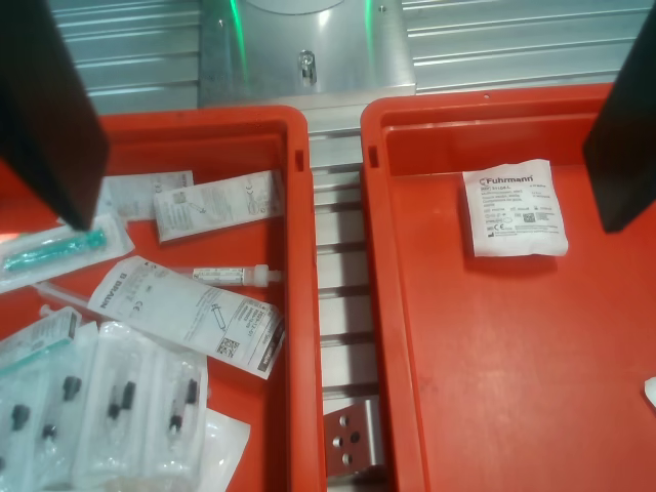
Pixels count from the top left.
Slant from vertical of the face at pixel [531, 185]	86°
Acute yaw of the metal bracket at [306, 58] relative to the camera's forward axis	2°
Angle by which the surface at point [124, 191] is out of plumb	60°
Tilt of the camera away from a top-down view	29°
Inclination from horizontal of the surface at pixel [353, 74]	0°
